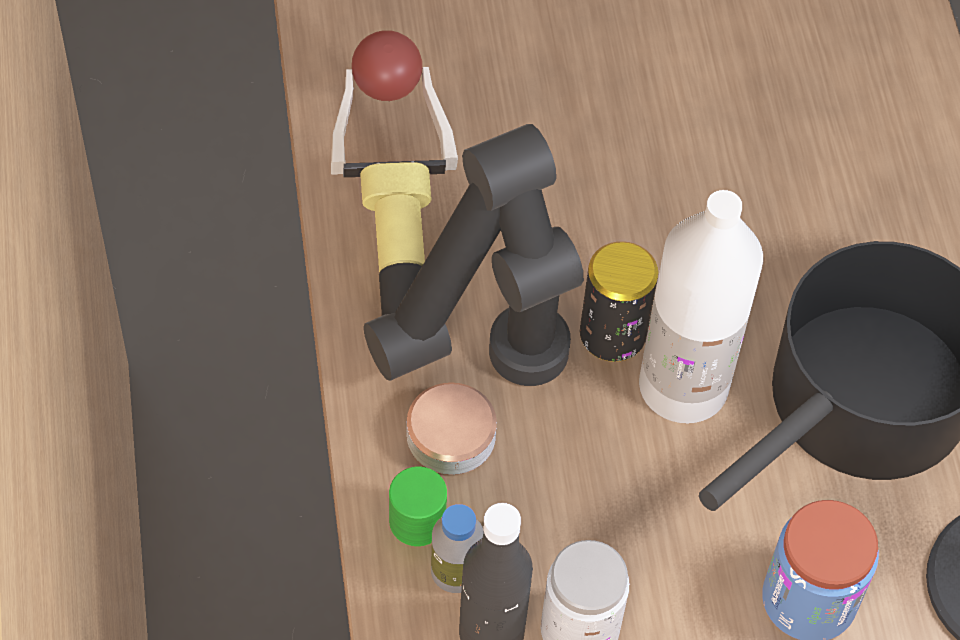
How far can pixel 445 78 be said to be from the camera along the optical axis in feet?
7.751

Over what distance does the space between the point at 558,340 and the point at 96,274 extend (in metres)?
0.801

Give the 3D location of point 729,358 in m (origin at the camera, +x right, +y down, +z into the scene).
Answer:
(0.231, 0.036, 2.072)

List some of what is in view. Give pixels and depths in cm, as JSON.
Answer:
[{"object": "cylinder", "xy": [416, 504], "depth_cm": 203.5}, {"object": "can", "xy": [618, 301], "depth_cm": 209.1}]

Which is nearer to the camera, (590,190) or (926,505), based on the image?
(926,505)

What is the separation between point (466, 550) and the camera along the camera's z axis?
1.992 metres

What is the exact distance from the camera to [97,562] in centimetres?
229.9

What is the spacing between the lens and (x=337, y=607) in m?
3.042

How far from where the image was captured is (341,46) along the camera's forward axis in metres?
2.380

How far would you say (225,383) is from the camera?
321.6cm

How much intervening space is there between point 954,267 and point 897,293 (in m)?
0.089

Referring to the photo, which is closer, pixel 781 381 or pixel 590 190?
pixel 781 381

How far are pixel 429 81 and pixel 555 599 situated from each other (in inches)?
22.80

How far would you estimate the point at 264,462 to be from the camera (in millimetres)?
3153

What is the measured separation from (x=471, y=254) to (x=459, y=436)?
17.8 centimetres

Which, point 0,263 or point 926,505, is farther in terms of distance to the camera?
point 926,505

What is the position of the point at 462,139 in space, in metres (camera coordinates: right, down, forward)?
(-0.018, -0.187, 2.322)

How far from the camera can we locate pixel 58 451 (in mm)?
1993
